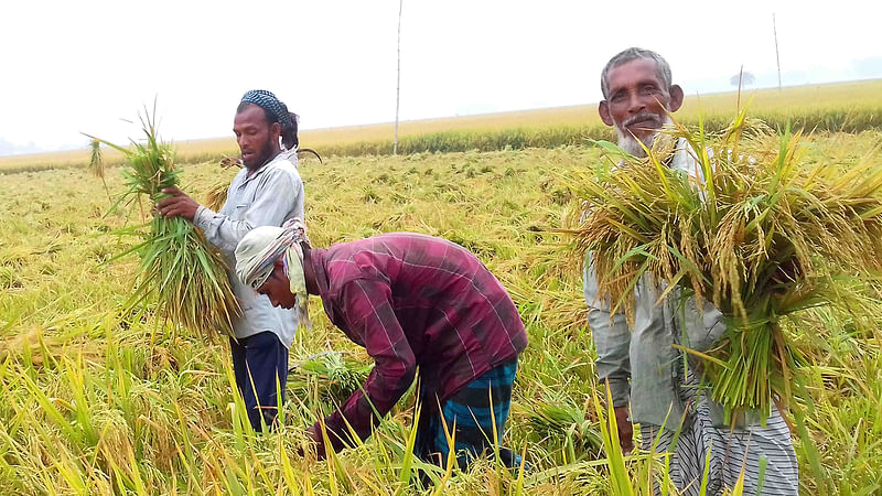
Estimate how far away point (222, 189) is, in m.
3.113
